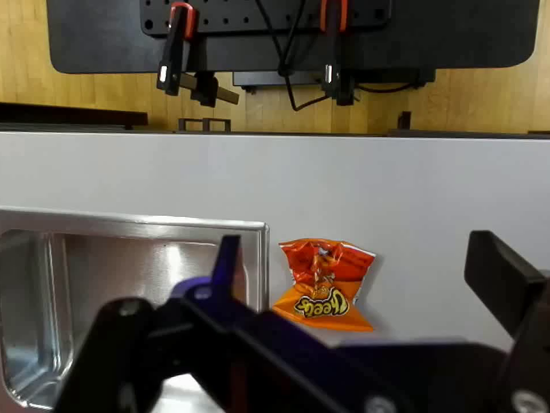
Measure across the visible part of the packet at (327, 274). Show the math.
True size: about 10.5 cm
Edge pixels: (321, 328), (331, 240)
Size in pixels = sqrt((331 - 321)^2 + (328 - 240)^2) = 89 px
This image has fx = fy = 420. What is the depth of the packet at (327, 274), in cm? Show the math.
Depth = focal length * true size / size in pixels = 420 * 10.5 / 89 = 49.6 cm
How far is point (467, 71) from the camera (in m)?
1.254
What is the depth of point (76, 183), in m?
0.603
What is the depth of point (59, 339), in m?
0.764
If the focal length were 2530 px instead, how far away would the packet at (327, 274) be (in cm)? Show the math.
Depth = focal length * true size / size in pixels = 2530 * 10.5 / 89 = 298.5 cm
